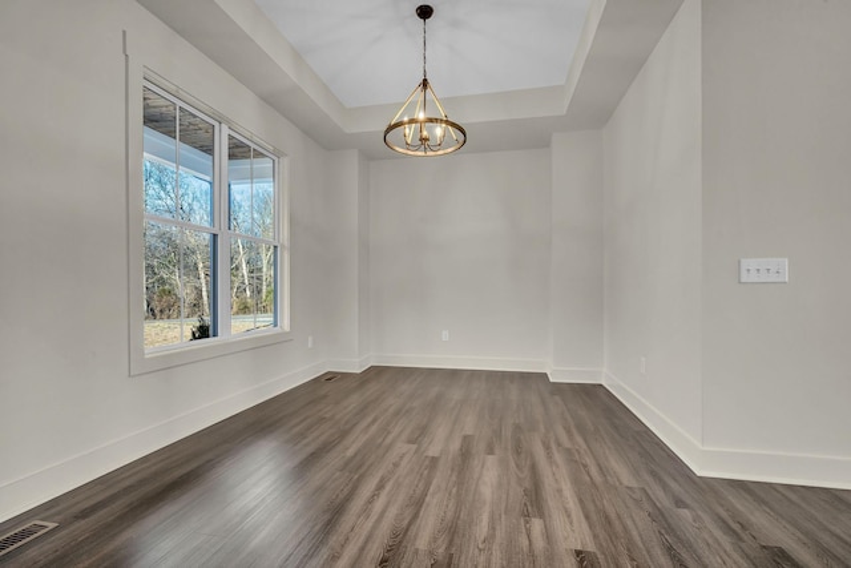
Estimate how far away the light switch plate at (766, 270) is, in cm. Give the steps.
Edges: (739, 271), (788, 270)
True size ≈ 26.4 cm
Size in pixels = √((788 - 739)² + (271 - 270)²) = 49 px
Focal length ≈ 400 px
Depth = focal length · true size / size in pixels = 400 · 26.4 / 49 = 215.5 cm
